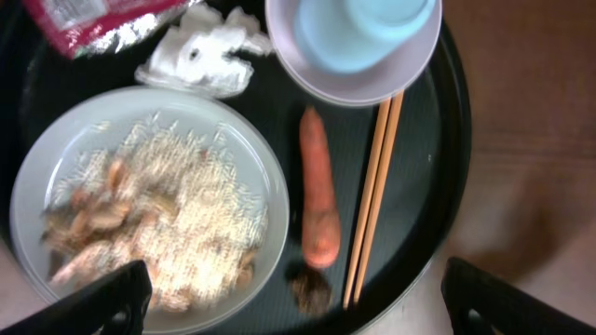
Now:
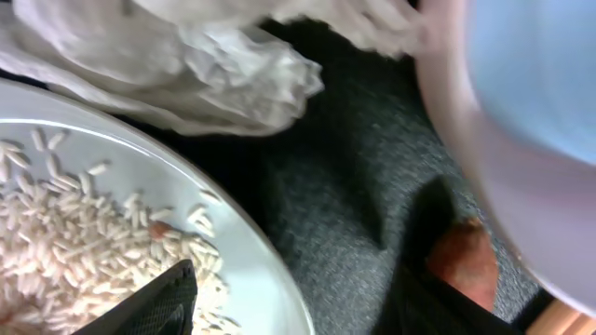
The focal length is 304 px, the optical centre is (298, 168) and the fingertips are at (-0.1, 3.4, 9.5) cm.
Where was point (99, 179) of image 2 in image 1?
[176, 126]
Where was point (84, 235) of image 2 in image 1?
[173, 153]
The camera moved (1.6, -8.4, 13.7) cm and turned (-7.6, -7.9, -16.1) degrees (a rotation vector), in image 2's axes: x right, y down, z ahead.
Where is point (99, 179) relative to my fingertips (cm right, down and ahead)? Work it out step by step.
Same point in image 1: (176, 126)
Lens distortion: small
Corrected for the turn = (176, 126) rotated by (7.6, 7.9, 16.1) degrees = (240, 60)
Shift in x = 240 - 99 = 141 px
Pixels from centre = 240 - 298 = -58 px
Depth = (focal length * move right - pixels from centre * move ahead) / shift = (304 * 1.6 - (-58) * 13.7) / 141 = (486.4 - (-794.6)) / 141 = 1281 / 141 = 9.1 cm
Right of the camera = (x - centre x) * depth / focal length = (99 - 298) * 9.1 / 304 = -6.0 cm
Down from the camera = (y - centre y) * depth / focal length = (179 - 168) * 9.1 / 304 = 0.3 cm
From the fingertips = (right, down, depth) - fingertips = (-6.0, 0.3, 9.1) - (-0.1, 3.4, 9.5) = (-5.9, -3.1, -0.4) cm
Would the fingertips close on that exact spot? no
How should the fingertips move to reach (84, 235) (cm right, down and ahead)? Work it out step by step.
Same point in image 1: (173, 153)
Lens distortion: small
Corrected for the turn = (173, 153) rotated by (7.6, 7.9, 16.1) degrees = (231, 86)
Shift in y = 86 - 235 = -149 px
Pixels from centre = 86 - 168 = -82 px
Depth = (focal length * move down - pixels from centre * move ahead) / shift = (304 * (-8.4) - (-82) * 13.7) / (-149) = (-2553.6 - (-1123.4)) / (-149) = -1430.2 / (-149) = 9.6 cm
Right of the camera ≈ -6.9 cm
Down from the camera ≈ 2.2 cm
From the fingertips = (right, down, depth) - fingertips = (-6.9, 2.2, 9.6) - (-0.1, 3.4, 9.5) = (-6.8, -1.2, 0.1) cm
Would the fingertips close on that exact spot? no
